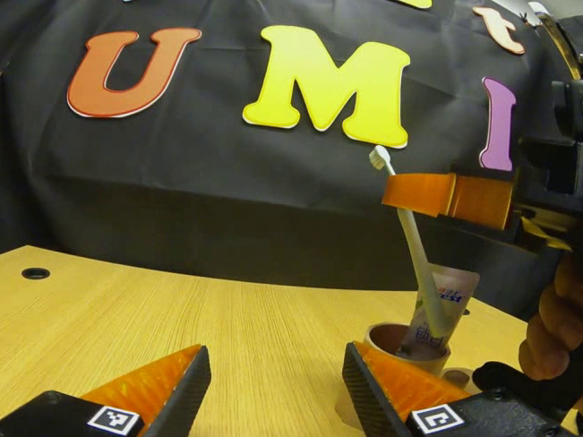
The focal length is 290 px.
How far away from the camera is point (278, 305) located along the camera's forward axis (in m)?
0.457

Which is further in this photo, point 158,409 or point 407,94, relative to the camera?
point 407,94

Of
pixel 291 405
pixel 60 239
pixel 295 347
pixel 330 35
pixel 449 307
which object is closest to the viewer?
pixel 449 307

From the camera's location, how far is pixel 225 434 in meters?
0.153

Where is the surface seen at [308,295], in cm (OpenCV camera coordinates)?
(3.4, 16.8, 53.4)

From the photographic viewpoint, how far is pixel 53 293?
0.291m

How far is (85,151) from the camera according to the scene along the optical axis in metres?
0.455

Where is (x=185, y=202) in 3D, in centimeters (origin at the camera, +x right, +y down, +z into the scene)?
(-19.6, -3.5, 50.8)

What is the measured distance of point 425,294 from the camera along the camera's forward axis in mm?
178

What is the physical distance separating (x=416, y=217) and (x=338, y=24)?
1.799ft

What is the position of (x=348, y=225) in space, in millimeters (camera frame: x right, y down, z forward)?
(115, 15, 566)

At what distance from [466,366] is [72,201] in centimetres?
75.2

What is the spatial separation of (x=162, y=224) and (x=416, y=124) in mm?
578

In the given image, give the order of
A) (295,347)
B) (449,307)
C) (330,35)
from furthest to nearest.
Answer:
(330,35)
(295,347)
(449,307)

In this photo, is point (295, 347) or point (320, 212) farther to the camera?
point (320, 212)

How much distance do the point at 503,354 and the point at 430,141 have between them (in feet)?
1.650

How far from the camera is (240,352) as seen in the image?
0.292 meters

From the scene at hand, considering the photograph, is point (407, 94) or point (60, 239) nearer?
point (60, 239)

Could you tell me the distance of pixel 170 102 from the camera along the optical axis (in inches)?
19.53

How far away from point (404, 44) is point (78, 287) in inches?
35.02

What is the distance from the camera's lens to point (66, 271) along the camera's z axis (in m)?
0.377

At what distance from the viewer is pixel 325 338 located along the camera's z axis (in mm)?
362

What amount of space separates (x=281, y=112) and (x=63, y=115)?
479 mm
